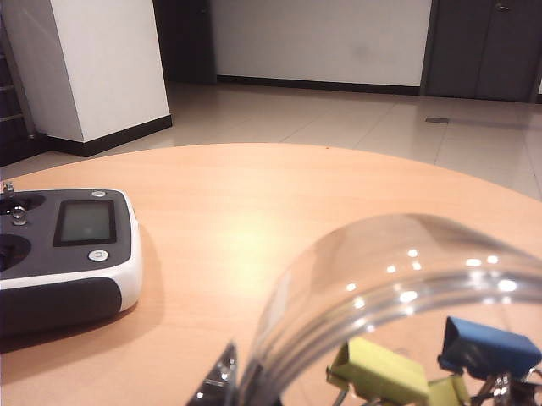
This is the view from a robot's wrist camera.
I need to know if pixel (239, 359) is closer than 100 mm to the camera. No
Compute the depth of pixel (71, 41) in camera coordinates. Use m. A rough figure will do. 2.68 m
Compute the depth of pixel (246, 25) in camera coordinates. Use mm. 5076 mm
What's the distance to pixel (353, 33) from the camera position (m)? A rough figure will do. 4.66 m
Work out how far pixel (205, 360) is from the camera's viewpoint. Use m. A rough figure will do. 0.25 m
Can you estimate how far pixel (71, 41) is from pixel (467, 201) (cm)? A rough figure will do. 299 cm
